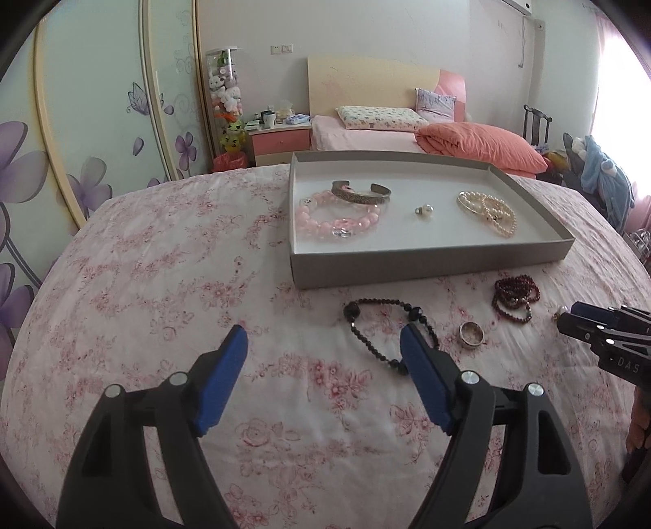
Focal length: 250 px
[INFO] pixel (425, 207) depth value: 24.8 centimeters.
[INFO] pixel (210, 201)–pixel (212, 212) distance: 3.1 centimeters.
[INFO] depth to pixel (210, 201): 28.7 centimeters.
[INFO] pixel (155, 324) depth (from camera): 15.7 centimeters.
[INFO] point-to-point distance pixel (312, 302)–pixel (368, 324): 4.3 centimeters.
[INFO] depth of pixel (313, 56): 145.6 centimeters.
